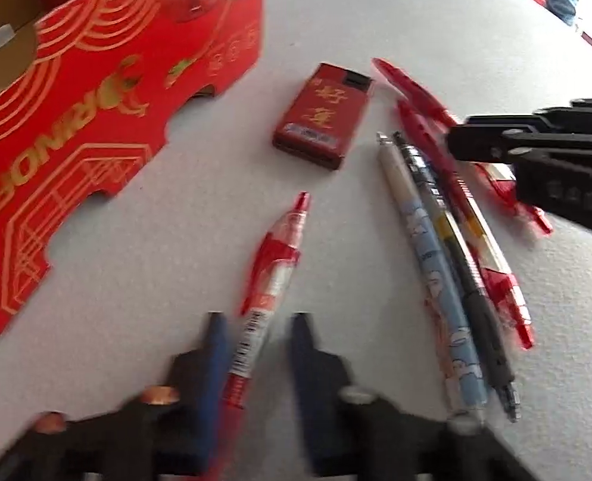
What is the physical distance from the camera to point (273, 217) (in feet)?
0.47

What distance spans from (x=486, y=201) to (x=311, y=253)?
9.4 cm

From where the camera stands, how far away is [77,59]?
84 mm

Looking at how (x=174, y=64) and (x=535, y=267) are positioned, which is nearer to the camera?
(x=174, y=64)

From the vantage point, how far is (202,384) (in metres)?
0.08

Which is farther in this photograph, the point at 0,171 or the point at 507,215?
the point at 507,215

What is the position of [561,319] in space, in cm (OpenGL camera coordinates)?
(12.6, -3.7, -13.6)

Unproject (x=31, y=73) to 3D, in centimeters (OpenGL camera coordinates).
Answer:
(-7.0, 4.6, -7.2)

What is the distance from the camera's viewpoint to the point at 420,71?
0.679 feet

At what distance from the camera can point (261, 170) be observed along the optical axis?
15.5 cm

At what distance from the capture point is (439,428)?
0.07m

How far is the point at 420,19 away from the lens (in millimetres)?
248

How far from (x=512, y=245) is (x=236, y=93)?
156 millimetres

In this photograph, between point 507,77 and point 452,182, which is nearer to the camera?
point 452,182

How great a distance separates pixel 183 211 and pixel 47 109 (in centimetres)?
6.9

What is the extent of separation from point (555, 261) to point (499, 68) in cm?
16.4

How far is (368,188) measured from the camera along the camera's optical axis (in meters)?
0.16

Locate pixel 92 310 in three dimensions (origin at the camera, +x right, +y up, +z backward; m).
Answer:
(-0.074, -0.026, -0.117)

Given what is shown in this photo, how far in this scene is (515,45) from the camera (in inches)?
10.18

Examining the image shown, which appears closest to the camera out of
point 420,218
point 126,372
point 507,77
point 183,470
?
point 183,470

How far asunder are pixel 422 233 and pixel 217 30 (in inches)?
4.76

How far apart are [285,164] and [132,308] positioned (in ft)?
0.29

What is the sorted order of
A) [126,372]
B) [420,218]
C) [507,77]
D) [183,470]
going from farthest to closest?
[507,77] → [420,218] → [126,372] → [183,470]
